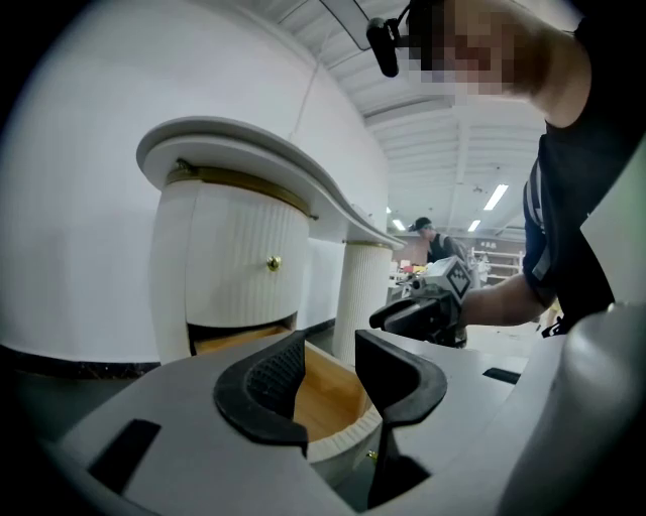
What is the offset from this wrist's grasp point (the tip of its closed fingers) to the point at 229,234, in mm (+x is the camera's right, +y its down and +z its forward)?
(-159, -90, 106)

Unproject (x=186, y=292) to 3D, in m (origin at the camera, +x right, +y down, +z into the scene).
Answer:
(-0.222, 0.057, 0.191)

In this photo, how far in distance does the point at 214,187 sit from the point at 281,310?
0.254 metres

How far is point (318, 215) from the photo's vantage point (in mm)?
436

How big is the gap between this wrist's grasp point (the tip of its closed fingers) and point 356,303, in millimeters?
725

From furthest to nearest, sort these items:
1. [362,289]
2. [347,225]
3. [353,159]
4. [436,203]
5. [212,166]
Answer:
1. [436,203]
2. [353,159]
3. [362,289]
4. [347,225]
5. [212,166]

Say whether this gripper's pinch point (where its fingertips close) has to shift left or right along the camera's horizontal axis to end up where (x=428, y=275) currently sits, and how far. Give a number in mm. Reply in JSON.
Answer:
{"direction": "right", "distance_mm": 180}

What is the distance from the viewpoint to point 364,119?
161.7 centimetres

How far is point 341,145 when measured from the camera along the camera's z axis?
1.264 meters

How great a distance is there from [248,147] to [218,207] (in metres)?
0.102

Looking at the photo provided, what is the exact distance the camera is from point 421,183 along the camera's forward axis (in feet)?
9.040

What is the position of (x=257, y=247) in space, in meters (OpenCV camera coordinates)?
(-0.114, -0.017, 0.246)

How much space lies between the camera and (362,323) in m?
0.778

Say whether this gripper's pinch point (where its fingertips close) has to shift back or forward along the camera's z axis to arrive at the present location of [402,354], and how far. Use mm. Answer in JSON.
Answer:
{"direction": "back", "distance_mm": 50}

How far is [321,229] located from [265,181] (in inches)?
15.69

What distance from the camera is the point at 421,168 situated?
2.325 m

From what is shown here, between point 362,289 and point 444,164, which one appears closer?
point 362,289

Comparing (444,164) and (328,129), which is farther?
(444,164)

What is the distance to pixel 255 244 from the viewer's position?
9.57 inches

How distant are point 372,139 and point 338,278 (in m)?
2.035

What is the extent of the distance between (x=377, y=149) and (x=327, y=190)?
234.3 cm

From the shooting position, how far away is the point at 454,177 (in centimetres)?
221.7

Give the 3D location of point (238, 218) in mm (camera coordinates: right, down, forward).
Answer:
(-139, -63, 222)

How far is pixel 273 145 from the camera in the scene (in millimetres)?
177

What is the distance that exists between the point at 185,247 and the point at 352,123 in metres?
2.015

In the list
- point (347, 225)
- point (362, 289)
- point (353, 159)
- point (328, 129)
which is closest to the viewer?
point (347, 225)
